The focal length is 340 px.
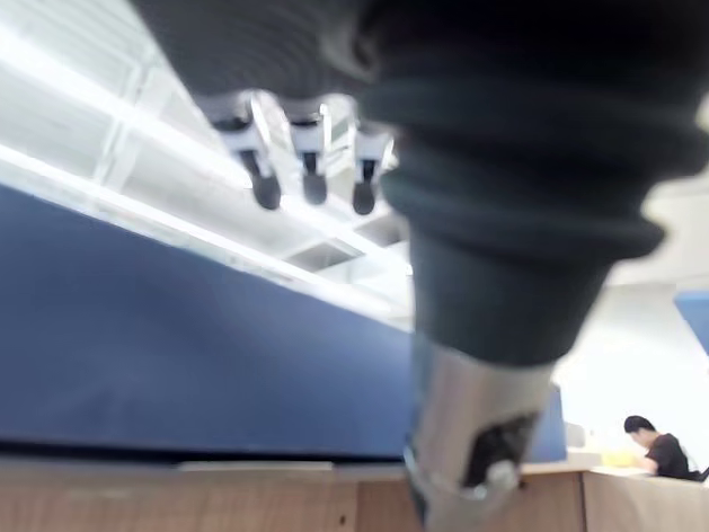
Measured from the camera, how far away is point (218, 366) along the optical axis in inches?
2.76

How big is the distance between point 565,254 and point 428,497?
6.0 cm

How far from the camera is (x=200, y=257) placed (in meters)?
0.071

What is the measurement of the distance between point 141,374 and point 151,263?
0.020m

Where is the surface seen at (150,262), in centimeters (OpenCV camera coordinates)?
(-3.8, -0.1, 6.5)

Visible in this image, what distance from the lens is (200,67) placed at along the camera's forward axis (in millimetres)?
63

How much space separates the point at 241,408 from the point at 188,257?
0.033m

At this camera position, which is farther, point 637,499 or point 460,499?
point 637,499

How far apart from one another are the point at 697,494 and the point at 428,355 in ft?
1.635

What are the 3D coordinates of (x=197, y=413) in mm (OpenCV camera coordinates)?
(-31, 29, 66)

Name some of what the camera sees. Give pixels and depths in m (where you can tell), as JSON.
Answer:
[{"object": "seated person", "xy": [658, 445]}, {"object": "blue folder", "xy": [161, 346], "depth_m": 0.064}]

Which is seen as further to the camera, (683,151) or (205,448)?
(205,448)

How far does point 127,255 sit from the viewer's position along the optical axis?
0.062m

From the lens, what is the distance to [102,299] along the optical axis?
59 mm

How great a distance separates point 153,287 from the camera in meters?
0.065

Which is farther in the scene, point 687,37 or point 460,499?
point 460,499

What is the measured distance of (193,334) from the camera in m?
0.068

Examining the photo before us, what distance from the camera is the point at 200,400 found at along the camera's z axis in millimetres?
67
